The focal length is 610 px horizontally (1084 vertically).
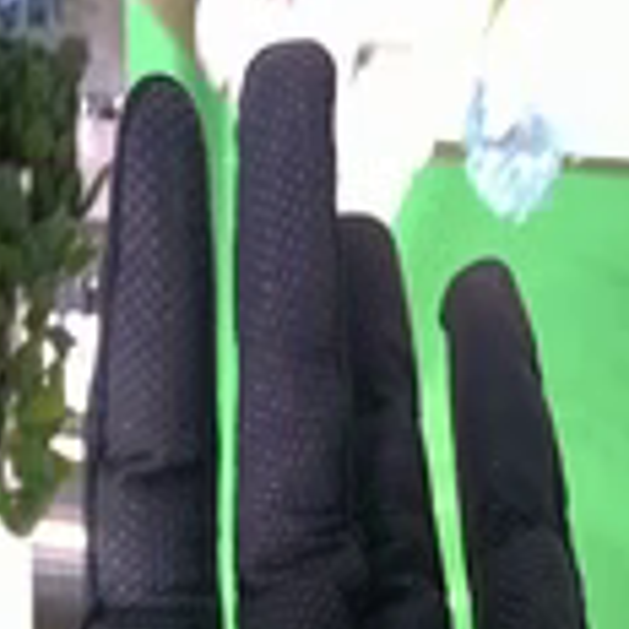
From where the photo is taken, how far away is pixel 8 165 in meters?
2.661

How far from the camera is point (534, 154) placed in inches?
10.44

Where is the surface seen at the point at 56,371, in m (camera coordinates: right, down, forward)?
(-1.215, 0.160, 3.036)

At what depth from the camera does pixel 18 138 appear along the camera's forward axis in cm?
263.6

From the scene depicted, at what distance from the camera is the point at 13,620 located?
3456 millimetres

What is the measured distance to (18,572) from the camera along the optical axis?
348.3 centimetres

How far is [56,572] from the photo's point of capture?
3.891 meters

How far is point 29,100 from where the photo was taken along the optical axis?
2.636m

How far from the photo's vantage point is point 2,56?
2626mm

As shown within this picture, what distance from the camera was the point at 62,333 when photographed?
310.3 cm
